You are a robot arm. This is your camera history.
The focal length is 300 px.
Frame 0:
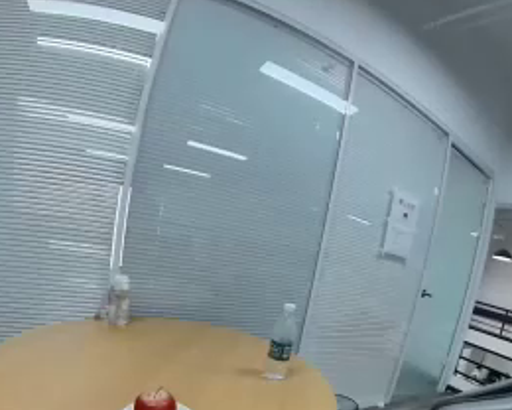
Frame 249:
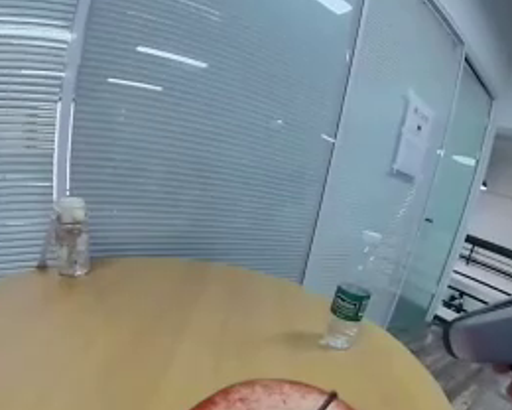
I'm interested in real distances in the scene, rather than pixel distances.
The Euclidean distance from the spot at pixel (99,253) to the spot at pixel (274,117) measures 81 centimeters.
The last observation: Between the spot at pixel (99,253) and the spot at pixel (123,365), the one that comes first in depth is the spot at pixel (123,365).
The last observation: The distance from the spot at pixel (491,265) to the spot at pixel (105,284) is 361 centimeters.
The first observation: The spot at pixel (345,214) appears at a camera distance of 183 centimeters.
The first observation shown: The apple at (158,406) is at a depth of 41 centimeters.
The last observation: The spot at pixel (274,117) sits 123 centimeters from the camera.
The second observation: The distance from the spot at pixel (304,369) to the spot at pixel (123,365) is 27 centimeters.
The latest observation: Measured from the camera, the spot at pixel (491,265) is 272 centimeters away.
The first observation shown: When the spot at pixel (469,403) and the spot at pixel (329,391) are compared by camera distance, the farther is the spot at pixel (329,391).
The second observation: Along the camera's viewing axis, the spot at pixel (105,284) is 63 centimeters out.
